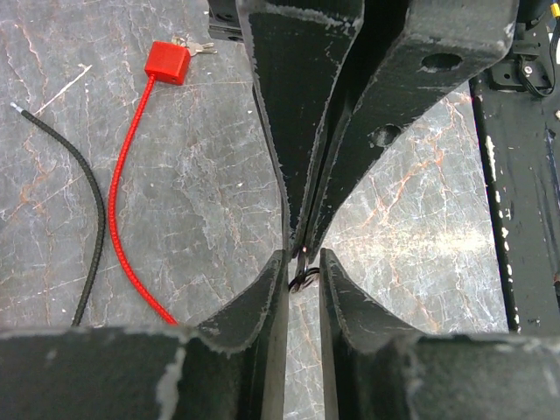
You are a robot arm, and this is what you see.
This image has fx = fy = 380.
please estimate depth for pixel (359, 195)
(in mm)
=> about 331 mm
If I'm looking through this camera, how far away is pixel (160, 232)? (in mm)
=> about 323 mm
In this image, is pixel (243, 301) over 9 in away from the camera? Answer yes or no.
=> no
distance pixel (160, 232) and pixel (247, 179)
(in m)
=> about 0.085 m
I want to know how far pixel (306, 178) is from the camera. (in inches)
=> about 4.7 in
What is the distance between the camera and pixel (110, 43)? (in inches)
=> about 14.8 in
